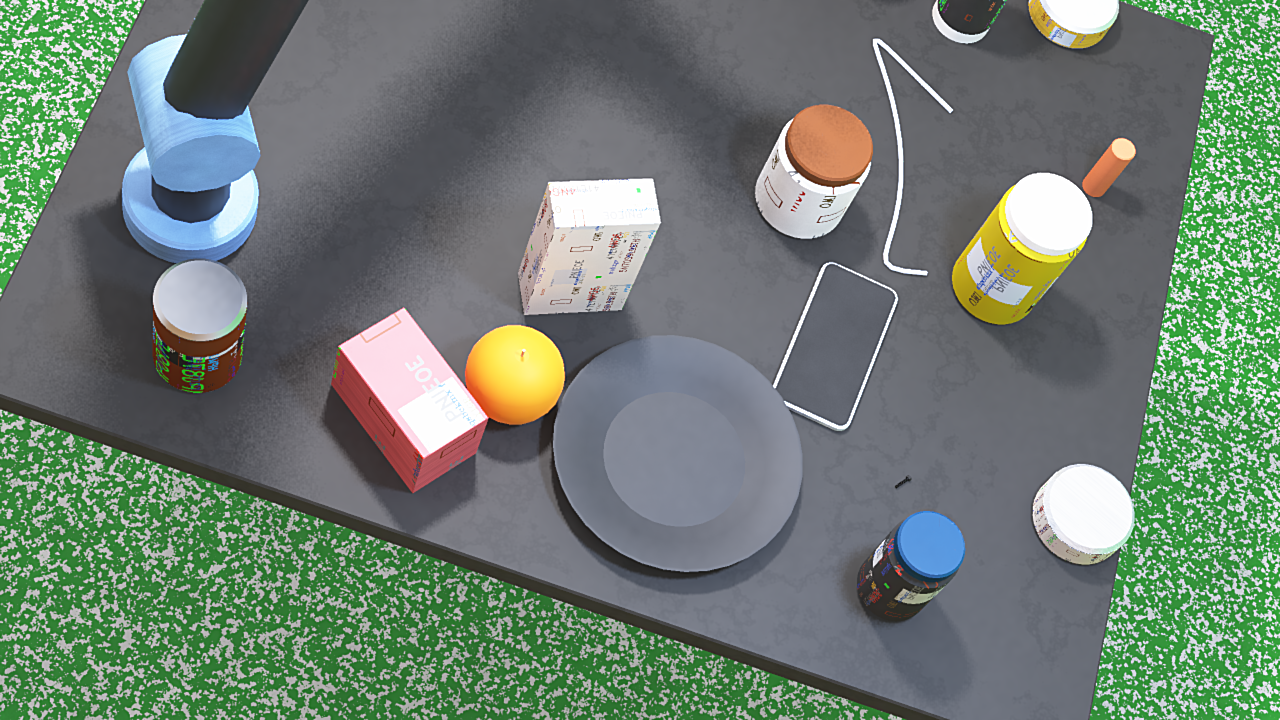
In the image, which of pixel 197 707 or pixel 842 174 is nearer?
pixel 842 174

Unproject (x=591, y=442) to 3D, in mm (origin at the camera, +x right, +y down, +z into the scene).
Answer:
(-42, 71, 1844)

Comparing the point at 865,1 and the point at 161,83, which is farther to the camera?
the point at 865,1

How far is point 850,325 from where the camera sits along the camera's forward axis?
1.946 meters

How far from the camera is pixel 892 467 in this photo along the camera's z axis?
190.3 centimetres

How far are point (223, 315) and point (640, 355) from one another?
37.4 centimetres

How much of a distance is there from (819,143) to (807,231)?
0.323ft

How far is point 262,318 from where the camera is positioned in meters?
1.838

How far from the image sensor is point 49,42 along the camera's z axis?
279.9 centimetres

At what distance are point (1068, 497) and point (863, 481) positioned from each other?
180 millimetres

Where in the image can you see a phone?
(835,346)

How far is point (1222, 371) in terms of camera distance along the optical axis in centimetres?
295.9

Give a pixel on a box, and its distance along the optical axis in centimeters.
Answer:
[587,245], 178.6 centimeters

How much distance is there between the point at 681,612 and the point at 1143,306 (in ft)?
1.844

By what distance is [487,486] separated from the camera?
1.816 meters

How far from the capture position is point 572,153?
1973mm

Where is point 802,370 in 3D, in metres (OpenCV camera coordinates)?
(0.145, 0.009, 1.916)

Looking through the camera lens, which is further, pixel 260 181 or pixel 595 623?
pixel 595 623

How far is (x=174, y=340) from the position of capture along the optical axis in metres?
1.711
